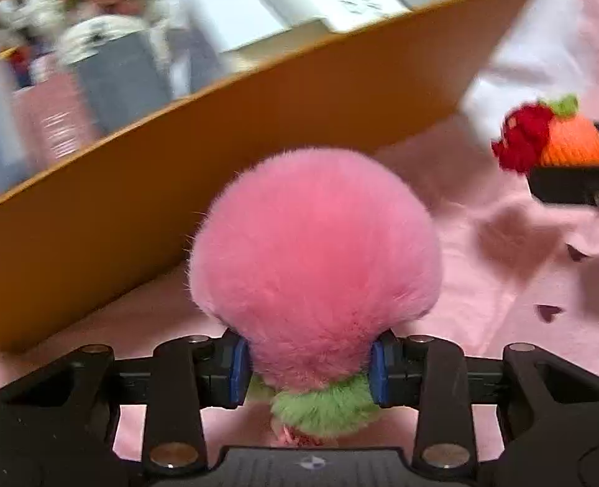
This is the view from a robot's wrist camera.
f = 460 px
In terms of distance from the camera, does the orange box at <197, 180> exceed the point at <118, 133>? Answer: yes
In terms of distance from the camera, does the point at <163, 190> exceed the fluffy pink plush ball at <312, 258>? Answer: yes
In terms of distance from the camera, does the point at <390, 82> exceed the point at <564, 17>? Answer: no
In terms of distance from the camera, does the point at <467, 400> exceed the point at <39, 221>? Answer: no
